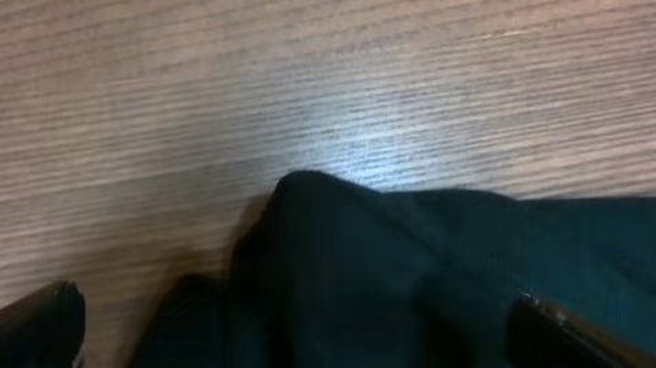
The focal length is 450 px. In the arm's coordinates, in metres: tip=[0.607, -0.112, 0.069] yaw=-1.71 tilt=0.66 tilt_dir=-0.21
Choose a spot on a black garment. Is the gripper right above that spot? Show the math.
Black garment: pixel (359, 305)
Where the gripper would land: (285, 279)
Gap right in the image ≈ 0.027 m
Gap up in the image ≈ -0.008 m
Image right, in the arm's axes = (cos(yaw), sin(yaw)) = (cos(-1.71), sin(-1.71)) = (-0.139, -0.990)
Image up, in the arm's axes = (-sin(yaw), cos(yaw)) = (0.990, -0.139)
Move = gap right × image right + gap up × image up = 0.027 × (-0.139, -0.990) + (-0.008) × (0.990, -0.139) = (-0.012, -0.026) m
Target = tip + move = (0.607, -0.112) + (-0.012, -0.026) = (0.595, -0.138) m
Distance to move = √((-0.012)² + (-0.026)²) = 0.029 m
Lined up (within 0.02 m)? 0.029 ≥ 0.02, so no
